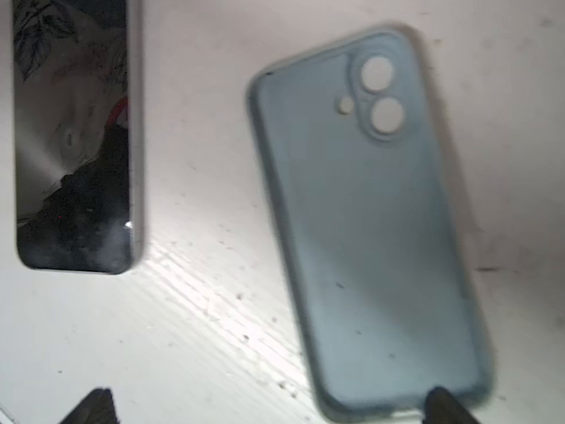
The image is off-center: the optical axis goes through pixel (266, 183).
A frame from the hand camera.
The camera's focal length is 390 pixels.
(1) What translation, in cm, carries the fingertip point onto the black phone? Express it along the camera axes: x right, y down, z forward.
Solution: [-9.8, -8.4, 10.5]
